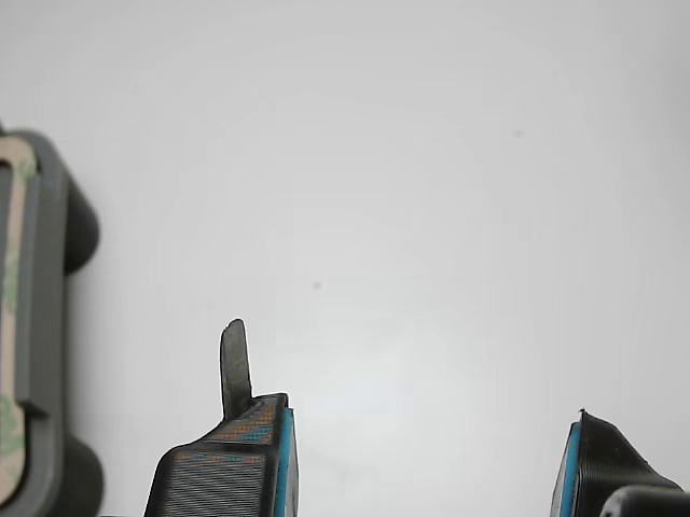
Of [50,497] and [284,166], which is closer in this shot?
[50,497]

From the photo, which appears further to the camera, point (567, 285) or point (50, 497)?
point (567, 285)

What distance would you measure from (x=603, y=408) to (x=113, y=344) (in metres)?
0.209

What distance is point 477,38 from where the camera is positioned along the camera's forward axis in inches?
14.73

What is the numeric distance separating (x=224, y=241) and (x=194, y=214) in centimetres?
2.1

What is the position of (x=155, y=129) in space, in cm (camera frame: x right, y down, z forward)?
(-10.1, -7.3, 35.6)

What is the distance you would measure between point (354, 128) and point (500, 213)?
8.1 cm

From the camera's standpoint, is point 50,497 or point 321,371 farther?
point 321,371

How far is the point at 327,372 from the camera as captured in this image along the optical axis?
0.978 feet

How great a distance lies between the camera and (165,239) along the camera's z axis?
32.8 centimetres

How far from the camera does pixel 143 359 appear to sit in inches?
11.94

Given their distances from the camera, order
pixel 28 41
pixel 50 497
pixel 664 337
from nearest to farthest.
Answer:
pixel 50 497, pixel 664 337, pixel 28 41

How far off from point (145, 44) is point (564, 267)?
0.254 metres

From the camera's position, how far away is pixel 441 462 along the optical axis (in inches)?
11.02

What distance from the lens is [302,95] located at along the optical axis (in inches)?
14.20

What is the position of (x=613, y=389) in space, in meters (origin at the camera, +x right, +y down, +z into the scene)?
(0.106, 0.047, 0.289)

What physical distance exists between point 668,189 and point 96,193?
279mm

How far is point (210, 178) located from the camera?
34.1 cm

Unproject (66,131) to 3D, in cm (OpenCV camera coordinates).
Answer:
(-15.4, -7.6, 35.9)

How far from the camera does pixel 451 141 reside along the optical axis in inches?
13.58

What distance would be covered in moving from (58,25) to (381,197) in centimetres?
23.8

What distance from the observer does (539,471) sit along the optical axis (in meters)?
0.276

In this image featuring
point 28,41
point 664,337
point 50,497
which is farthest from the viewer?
point 28,41
